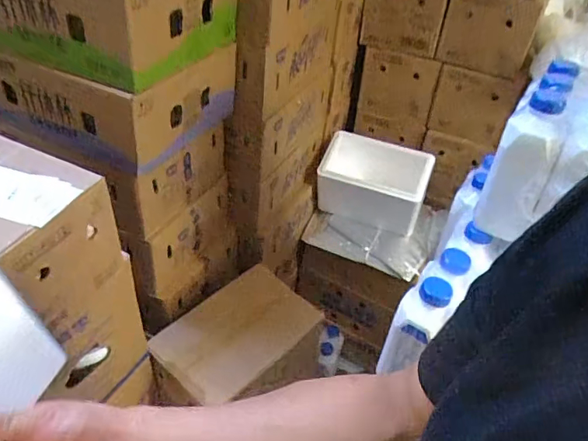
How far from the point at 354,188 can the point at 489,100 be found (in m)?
0.42

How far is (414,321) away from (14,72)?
77.3 centimetres

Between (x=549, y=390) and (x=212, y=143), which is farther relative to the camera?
(x=212, y=143)

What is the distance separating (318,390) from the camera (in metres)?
0.41

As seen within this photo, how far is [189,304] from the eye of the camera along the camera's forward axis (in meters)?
1.11

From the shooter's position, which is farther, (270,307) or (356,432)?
(270,307)

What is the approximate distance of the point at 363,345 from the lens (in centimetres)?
151.1

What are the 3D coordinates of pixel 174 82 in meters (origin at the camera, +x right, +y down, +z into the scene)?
(-0.210, -0.242, 0.855)

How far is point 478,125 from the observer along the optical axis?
1.33 meters

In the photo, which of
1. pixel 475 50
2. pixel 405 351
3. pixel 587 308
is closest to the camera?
pixel 587 308

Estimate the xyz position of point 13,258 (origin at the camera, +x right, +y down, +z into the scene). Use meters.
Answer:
(-0.329, 0.045, 0.570)

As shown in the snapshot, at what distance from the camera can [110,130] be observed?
0.82m

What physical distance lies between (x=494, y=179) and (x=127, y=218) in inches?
24.75

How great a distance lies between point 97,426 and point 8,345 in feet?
0.32

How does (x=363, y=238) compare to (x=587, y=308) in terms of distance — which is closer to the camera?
(x=587, y=308)

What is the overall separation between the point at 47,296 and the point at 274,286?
60.4 centimetres

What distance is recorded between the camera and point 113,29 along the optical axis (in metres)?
0.71

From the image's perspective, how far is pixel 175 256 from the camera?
40.55 inches

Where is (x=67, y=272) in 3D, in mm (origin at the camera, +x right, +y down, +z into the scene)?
(-303, 70, 654)

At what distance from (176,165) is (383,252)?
637mm

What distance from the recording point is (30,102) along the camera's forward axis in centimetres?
86.4

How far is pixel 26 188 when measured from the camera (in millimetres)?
629

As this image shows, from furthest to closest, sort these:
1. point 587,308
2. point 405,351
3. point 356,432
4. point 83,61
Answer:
1. point 83,61
2. point 405,351
3. point 356,432
4. point 587,308
